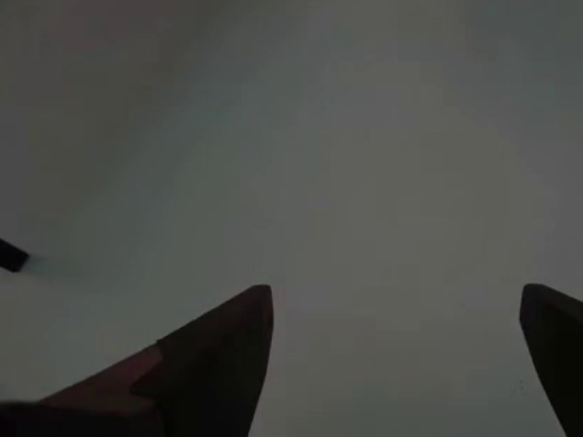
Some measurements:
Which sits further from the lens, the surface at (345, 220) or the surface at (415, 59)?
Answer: the surface at (415, 59)
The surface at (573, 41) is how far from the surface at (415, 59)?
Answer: 0.095 meters
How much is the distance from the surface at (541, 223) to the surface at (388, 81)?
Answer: 0.118 meters
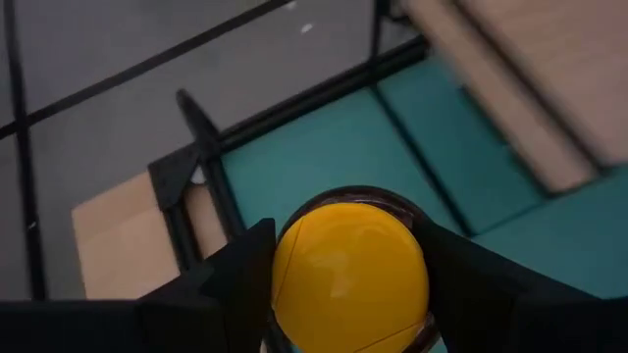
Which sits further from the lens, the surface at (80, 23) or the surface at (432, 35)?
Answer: the surface at (80, 23)
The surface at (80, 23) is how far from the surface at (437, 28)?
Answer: 1.939 meters
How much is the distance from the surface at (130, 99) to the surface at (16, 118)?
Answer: 0.556 meters
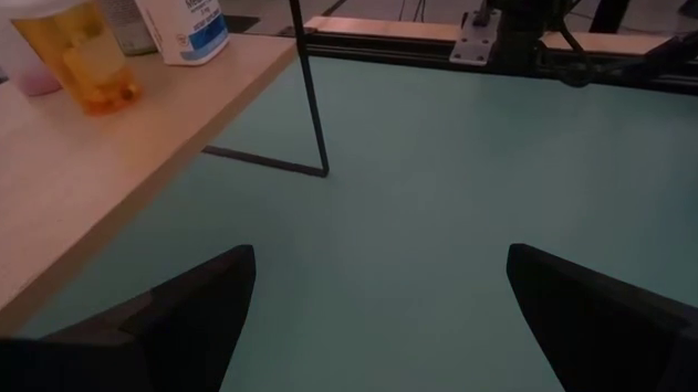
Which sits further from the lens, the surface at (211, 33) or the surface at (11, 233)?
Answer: the surface at (211, 33)
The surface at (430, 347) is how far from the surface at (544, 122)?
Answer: 0.298 meters
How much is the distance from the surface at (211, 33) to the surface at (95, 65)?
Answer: 0.078 meters
